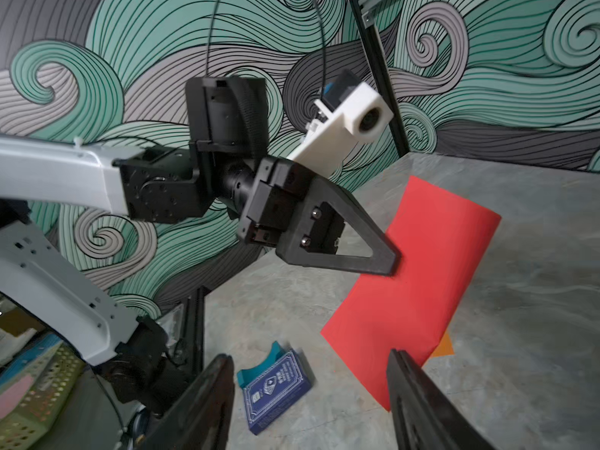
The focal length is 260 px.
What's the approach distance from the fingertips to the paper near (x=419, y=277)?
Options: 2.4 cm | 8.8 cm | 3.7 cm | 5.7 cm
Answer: 5.7 cm
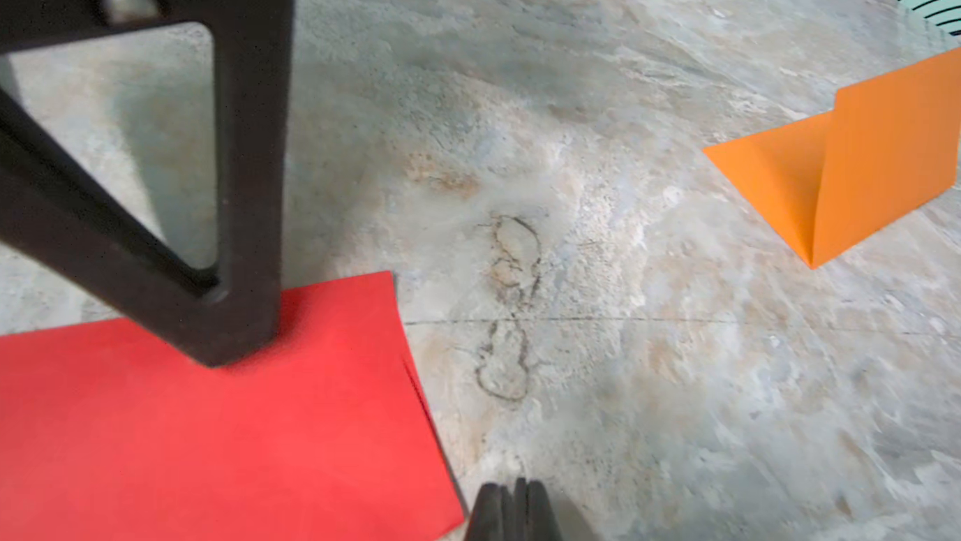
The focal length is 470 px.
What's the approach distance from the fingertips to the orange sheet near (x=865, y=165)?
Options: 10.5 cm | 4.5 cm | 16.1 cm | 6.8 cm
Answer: 10.5 cm
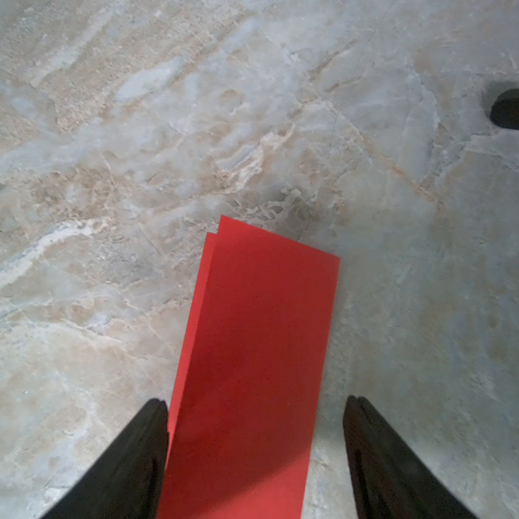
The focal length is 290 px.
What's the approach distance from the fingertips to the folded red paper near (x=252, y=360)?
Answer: 1.6 cm
